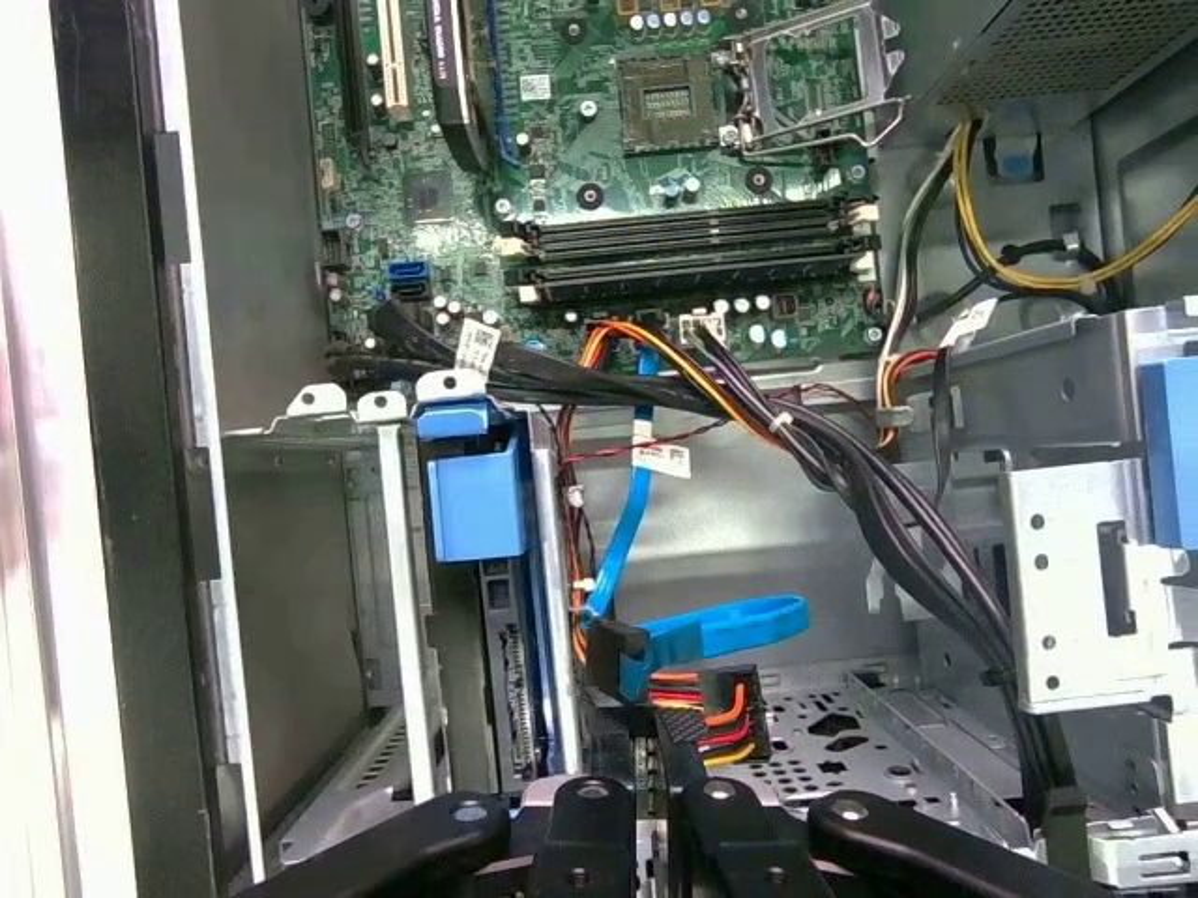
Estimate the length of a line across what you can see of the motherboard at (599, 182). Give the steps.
Real size: about 24.4 cm
Opposite edges: (319, 182), (871, 182)
Size in pixels = 871 - 319 = 552 px
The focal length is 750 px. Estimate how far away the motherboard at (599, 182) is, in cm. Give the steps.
Depth = focal length * real size / size in pixels = 750 * 24.4 / 552 = 33.2 cm
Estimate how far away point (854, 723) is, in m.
0.295
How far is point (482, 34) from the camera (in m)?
0.277
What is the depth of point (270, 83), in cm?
28.3
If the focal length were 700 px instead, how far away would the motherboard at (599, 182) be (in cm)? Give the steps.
Depth = focal length * real size / size in pixels = 700 * 24.4 / 552 = 30.9 cm
